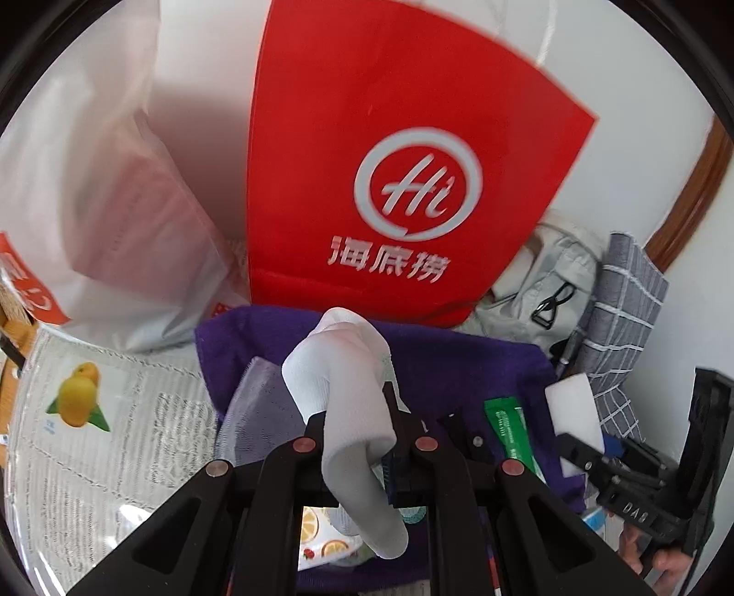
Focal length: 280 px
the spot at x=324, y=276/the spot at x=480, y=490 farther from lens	The spot at x=324, y=276
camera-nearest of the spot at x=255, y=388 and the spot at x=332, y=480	The spot at x=332, y=480
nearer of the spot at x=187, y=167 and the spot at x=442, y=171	The spot at x=442, y=171
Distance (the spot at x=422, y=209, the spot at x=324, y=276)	4 inches
